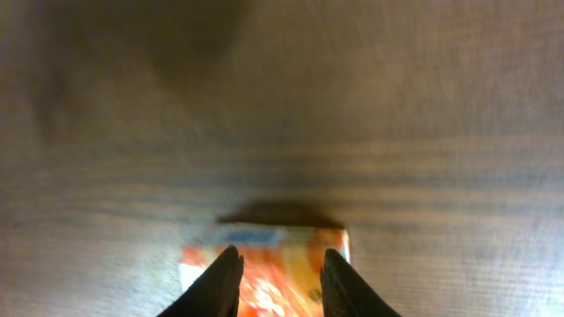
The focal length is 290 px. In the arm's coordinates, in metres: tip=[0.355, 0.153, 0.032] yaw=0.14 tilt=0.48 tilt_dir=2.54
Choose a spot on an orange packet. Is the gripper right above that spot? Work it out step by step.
Orange packet: at (283, 250)
Where the gripper would land: (298, 238)
Error right in the picture ≈ -0.005 m
Error up in the picture ≈ -0.004 m
Picture right, in the arm's axes = (cos(yaw), sin(yaw)) = (cos(0.14), sin(0.14)) = (0.990, 0.140)
Picture up, in the arm's axes = (-sin(yaw), cos(yaw)) = (-0.140, 0.990)
Move = error right · picture right + error up · picture up = -0.005 · (0.990, 0.140) + (-0.004) · (-0.140, 0.990) = (-0.004, -0.005) m
Goal = tip + move = (0.355, 0.153) + (-0.004, -0.005) = (0.351, 0.148) m
Length of the move = √((-0.004)² + (-0.005)²) = 0.006 m
Lined up (within 0.02 m)? 0.006 < 0.02, so yes
